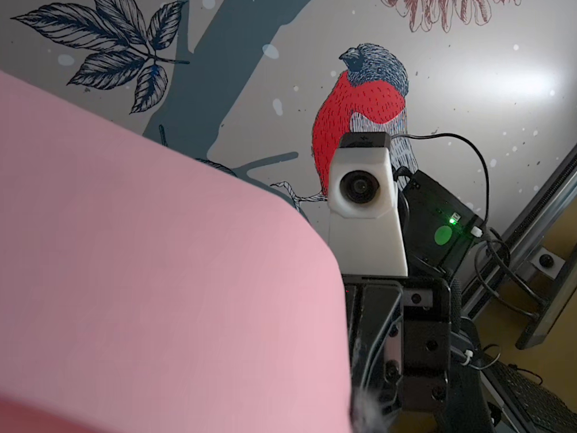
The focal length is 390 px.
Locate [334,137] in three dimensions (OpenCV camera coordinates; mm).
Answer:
(78, -119, 617)

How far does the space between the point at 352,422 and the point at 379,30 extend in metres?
0.588

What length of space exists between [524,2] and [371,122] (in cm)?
29.9

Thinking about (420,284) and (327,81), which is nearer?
(420,284)

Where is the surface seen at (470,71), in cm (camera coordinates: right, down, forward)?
(29.6, -22.1, 58.0)

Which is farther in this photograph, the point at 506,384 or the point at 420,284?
the point at 506,384

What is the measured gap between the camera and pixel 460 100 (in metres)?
0.593

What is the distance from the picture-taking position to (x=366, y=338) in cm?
19.9

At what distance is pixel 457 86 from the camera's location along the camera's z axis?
1.927ft

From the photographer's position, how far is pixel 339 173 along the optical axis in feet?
0.659

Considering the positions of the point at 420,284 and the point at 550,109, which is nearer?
the point at 420,284

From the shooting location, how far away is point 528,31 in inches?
22.00

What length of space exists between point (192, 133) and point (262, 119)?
0.107m

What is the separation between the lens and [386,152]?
202 mm

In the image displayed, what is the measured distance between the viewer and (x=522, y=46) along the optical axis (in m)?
0.565

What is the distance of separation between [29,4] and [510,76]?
27.95 inches

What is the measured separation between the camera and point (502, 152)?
2.015 feet

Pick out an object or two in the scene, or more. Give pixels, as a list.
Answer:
- paper [40,251]
